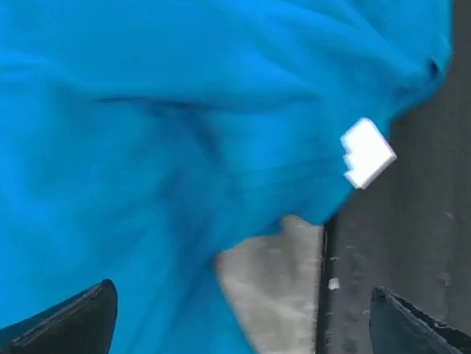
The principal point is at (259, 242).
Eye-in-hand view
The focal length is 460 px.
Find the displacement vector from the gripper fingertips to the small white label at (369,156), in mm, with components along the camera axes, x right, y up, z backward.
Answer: (60, 60, -75)
